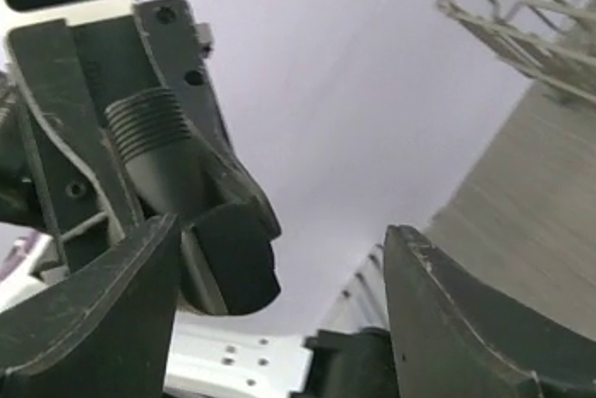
Q1. Is the gripper pointing at the fitting at (x=153, y=139) tightly enough, meaning within 0.015 metres? Answer in JSON.
A1. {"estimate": false}

Q2. Measured only along the gripper's pointing direction, how far away from the fingertips is the fitting at (x=153, y=139)? (in m) Answer in JSON.
A2. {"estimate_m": 0.037}

